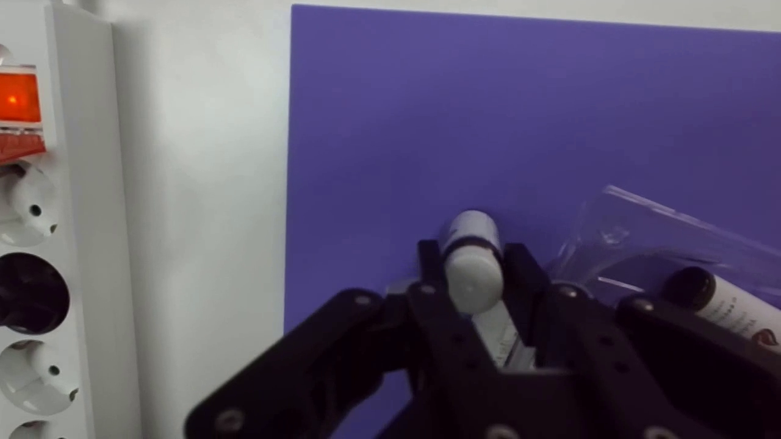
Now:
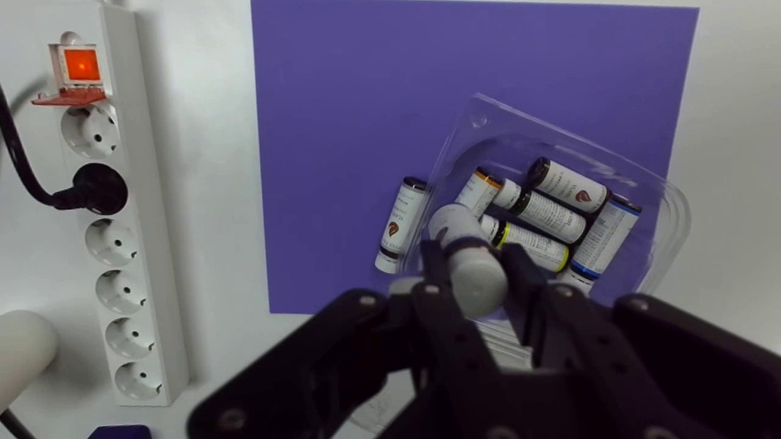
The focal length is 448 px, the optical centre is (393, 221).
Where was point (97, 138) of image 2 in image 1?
[35, 210]
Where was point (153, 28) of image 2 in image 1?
[139, 47]
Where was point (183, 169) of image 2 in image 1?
[168, 256]
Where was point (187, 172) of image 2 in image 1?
[173, 261]
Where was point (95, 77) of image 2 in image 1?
[32, 117]
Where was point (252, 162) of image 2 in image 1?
[273, 250]
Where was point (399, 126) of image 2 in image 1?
[504, 205]
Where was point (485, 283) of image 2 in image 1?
moved
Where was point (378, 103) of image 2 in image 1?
[474, 171]
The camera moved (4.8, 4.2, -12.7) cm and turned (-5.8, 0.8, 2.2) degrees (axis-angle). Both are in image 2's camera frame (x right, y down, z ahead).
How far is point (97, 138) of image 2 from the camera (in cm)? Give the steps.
Match in image 1: (35, 210)
Lens distortion: small
Corrected for the turn = (35, 210) rotated by (5.8, -0.8, -2.2) degrees = (21, 178)
Disparity in x = 21 - 97 = -76 px
Pixels from centre = 21 - 393 = -372 px
Depth = (focal length * move right - pixels from centre * move ahead) / disparity = (448 * 4.8 - (-372) * (-12.7)) / (-76) = (2150.4 - 4724.4) / (-76) = -2574 / (-76) = 33.9 cm
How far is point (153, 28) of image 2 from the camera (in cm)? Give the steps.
Match in image 1: (139, 47)
Lens distortion: small
Corrected for the turn = (139, 47) rotated by (5.8, -0.8, -2.2) degrees = (111, 2)
Disparity in x = 111 - 153 = -42 px
Pixels from centre = 111 - 393 = -282 px
Depth = (focal length * move right - pixels from centre * move ahead) / disparity = (448 * 4.8 - (-282) * (-12.7)) / (-42) = (2150.4 - 3581.4) / (-42) = -1431 / (-42) = 34.1 cm
